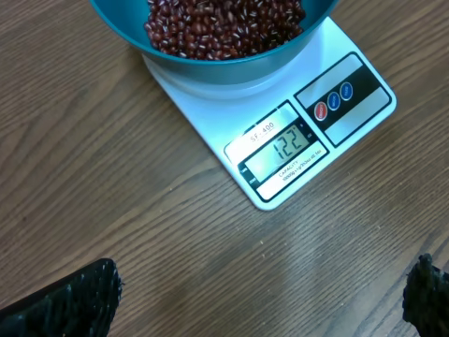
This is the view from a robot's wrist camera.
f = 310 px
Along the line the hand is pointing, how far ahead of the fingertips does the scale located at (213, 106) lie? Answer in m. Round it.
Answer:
0.17 metres
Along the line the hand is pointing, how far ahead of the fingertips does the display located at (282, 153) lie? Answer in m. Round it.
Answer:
0.15 metres
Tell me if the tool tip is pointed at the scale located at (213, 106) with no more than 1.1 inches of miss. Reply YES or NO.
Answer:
NO
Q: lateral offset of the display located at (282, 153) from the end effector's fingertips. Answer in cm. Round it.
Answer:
1 centimetre right
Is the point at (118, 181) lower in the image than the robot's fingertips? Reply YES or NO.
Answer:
NO
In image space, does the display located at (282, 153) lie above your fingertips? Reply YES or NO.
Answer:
YES
